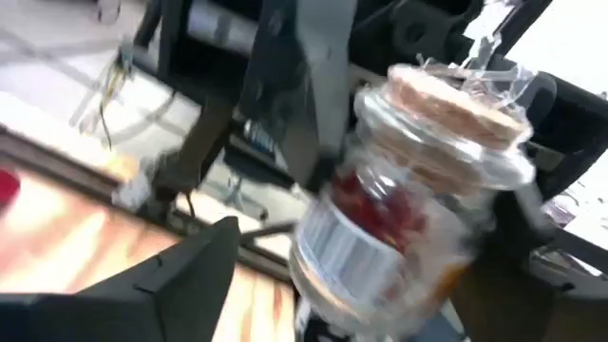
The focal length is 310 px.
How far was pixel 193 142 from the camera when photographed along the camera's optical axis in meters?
0.577

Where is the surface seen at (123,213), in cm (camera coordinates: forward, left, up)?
(62.8, 37.7, -8.1)

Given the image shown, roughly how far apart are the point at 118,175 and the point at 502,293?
0.783 metres

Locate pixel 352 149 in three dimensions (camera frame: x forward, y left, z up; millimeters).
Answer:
(76, -11, 6)

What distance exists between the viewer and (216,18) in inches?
4.75

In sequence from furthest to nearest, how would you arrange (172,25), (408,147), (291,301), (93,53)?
1. (93,53)
2. (291,301)
3. (172,25)
4. (408,147)

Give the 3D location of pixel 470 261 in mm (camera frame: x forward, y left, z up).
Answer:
(76, -41, -22)

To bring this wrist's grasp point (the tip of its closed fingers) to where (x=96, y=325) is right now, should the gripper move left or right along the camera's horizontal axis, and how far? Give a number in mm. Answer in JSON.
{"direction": "left", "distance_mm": 41}

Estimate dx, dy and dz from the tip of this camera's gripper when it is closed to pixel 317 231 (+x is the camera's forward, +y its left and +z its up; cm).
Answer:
(-3.3, 0.7, 0.5)

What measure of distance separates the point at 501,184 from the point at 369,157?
2.9 cm

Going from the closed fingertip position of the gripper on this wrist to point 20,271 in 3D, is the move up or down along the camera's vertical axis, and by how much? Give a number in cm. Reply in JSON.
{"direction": "down", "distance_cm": 12.1}

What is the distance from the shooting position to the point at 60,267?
474 mm

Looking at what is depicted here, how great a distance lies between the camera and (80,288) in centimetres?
46.7

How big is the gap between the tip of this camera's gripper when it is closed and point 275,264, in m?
0.696

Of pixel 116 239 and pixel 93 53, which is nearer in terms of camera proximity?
pixel 116 239

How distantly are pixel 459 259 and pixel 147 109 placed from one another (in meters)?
3.284

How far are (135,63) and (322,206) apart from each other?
112.7 cm

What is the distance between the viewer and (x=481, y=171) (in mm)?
66

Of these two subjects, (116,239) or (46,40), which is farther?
(46,40)

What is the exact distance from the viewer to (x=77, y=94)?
7.997 ft

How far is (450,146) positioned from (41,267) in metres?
0.600

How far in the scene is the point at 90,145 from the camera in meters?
0.718

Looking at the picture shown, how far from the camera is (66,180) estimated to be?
59.6cm

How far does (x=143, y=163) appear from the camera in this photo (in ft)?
2.511

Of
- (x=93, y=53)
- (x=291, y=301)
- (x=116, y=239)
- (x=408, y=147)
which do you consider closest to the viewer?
(x=408, y=147)

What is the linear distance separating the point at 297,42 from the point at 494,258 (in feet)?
0.271

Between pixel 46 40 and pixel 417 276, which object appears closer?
pixel 417 276
